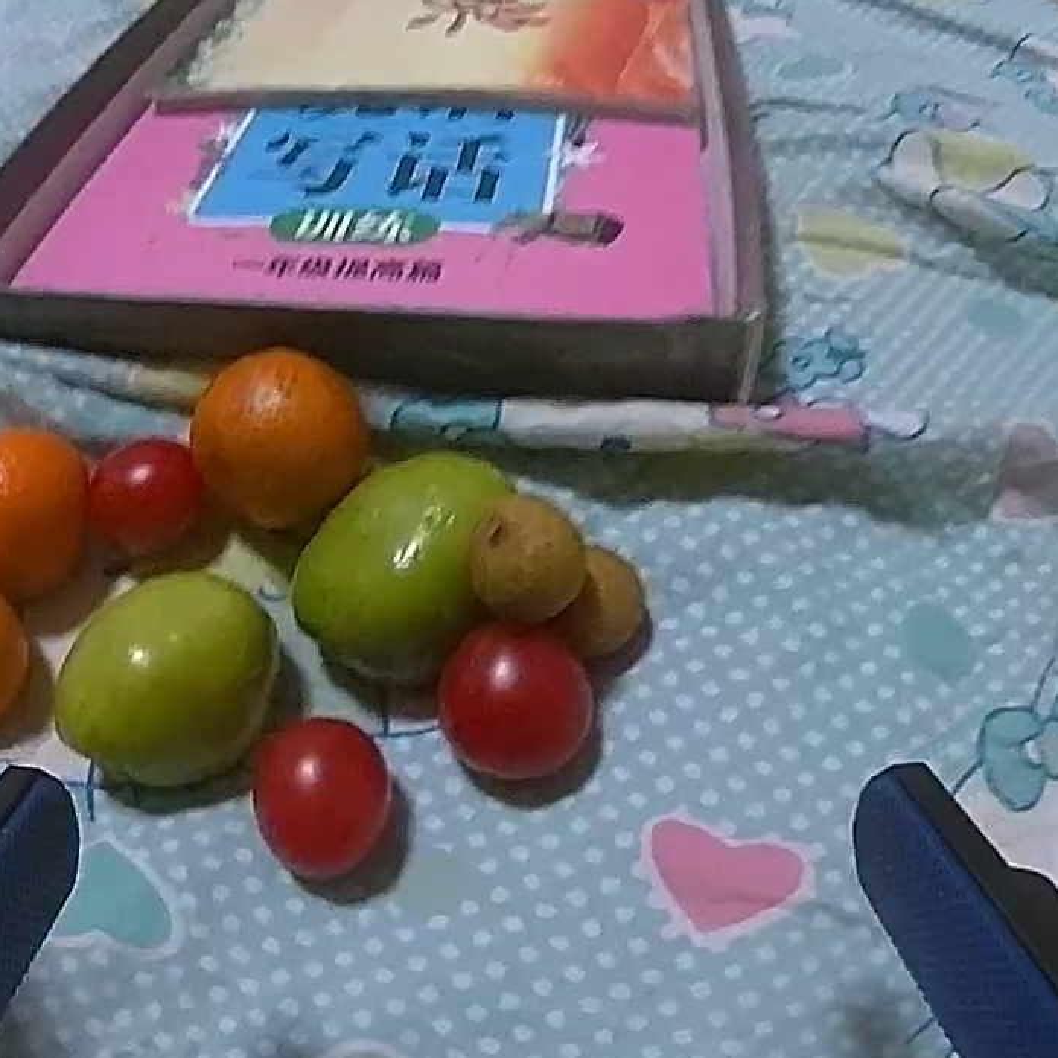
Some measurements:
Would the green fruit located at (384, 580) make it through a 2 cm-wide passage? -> no
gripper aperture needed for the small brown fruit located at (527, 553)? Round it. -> 2 cm
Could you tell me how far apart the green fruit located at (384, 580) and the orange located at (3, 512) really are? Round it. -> 9 cm
